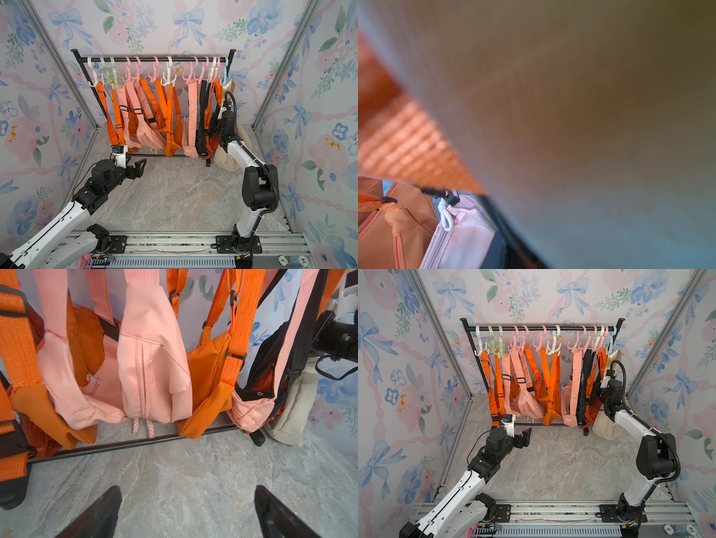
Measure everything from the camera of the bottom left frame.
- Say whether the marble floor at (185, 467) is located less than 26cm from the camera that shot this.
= no
